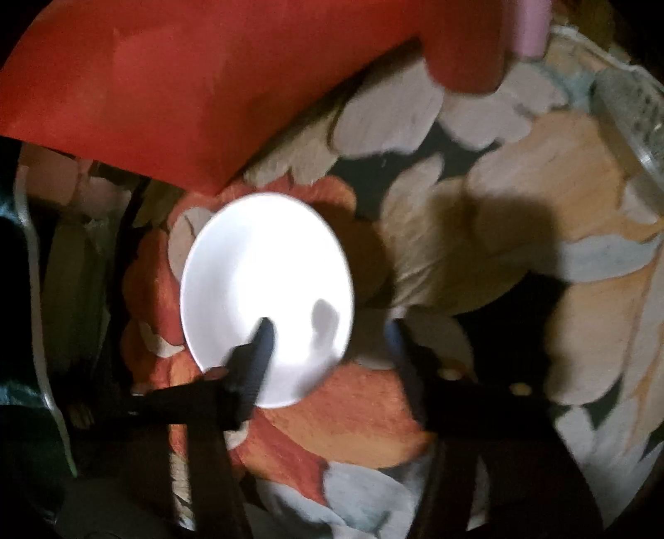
- Along the viewing direction, how far away is the bowl in m?
- 0.155 metres
- The spot at pixel (414,407) and the spot at pixel (269,426): which is further from the camera?
- the spot at pixel (269,426)
- Distance between the spot at pixel (287,330) and the spot at pixel (293,236) please
In m, please.
- 0.058 metres
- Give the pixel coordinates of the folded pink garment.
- folded pink garment not visible
